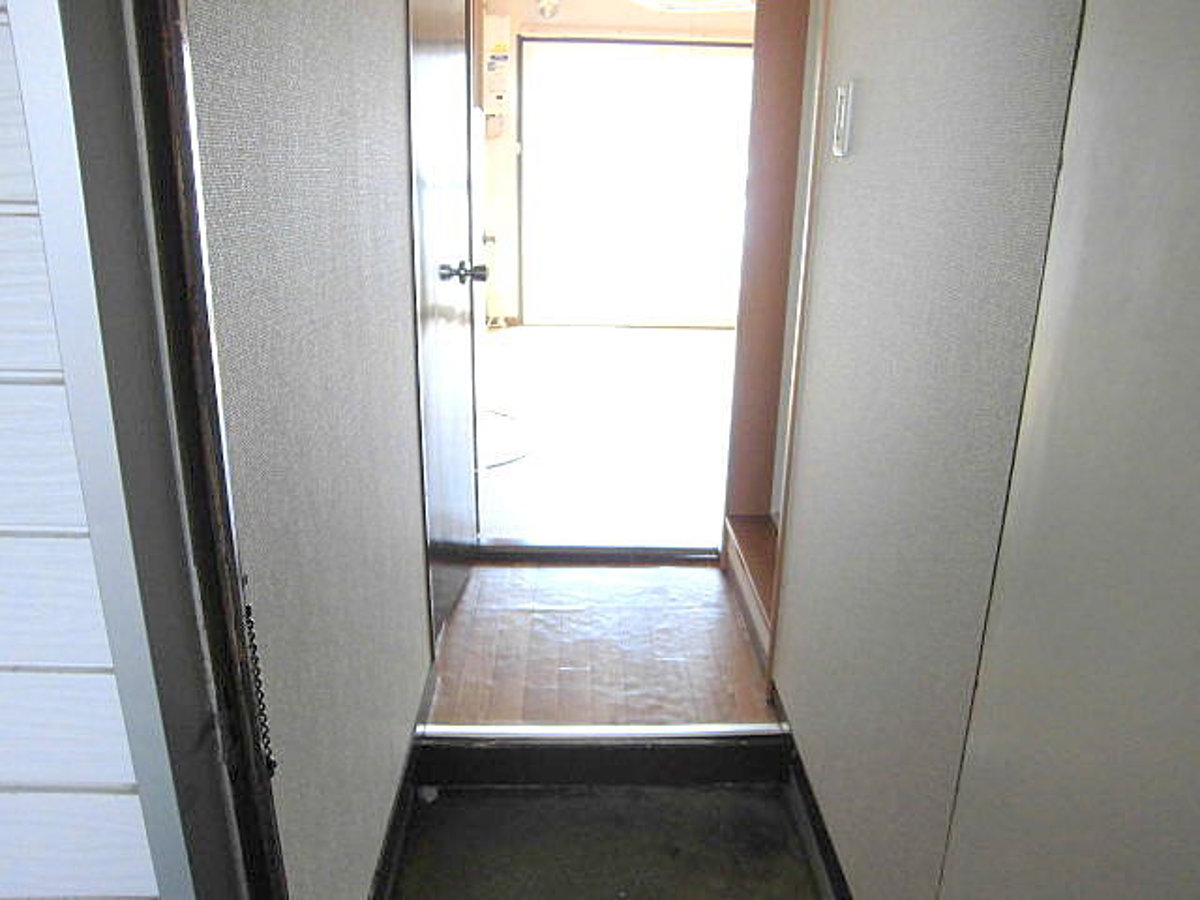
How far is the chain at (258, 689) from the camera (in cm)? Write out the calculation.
Edge pixels: (244, 602), (272, 776)
Physical span ≈ 19.2 cm
Span in pixels = sqrt((272 - 244)^2 + (776 - 602)^2) = 176 px
Focal length ≈ 900 px
Depth = focal length * physical span / span in pixels = 900 * 19.2 / 176 = 98.2 cm
